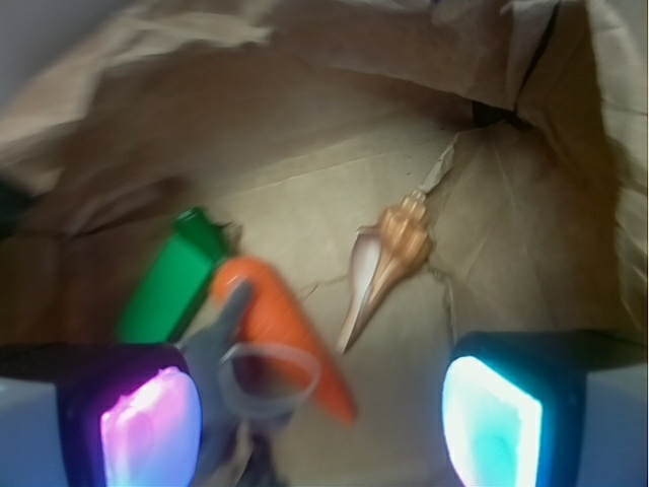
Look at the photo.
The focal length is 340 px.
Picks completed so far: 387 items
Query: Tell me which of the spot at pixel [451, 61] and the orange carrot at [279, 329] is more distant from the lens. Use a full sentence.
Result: Comparing how far the spot at pixel [451, 61] and the orange carrot at [279, 329] are from the camera, the farther is the orange carrot at [279, 329].
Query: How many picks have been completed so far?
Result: So far, 387 items have been picked.
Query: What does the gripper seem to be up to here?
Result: Picking items from a paper bag
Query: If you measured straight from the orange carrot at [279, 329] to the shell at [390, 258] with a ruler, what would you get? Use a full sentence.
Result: The straight-line distance between the orange carrot at [279, 329] and the shell at [390, 258] is 6.1 centimetres.
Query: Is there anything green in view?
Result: Yes, there is a green object on the left.
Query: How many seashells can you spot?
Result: Just one
